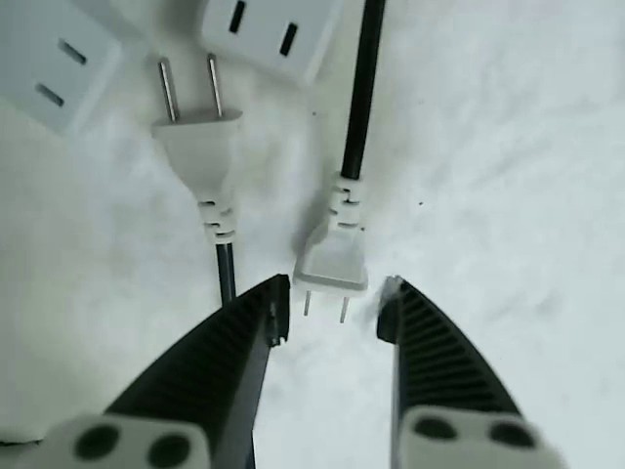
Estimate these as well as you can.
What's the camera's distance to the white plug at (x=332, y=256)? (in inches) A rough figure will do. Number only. 6
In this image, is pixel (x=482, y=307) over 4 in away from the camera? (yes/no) Yes
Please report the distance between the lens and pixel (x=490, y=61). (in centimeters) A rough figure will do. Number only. 12
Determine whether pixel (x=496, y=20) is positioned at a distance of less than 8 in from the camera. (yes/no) Yes
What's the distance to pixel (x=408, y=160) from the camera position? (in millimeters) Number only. 135
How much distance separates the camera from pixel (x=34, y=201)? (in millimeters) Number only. 142
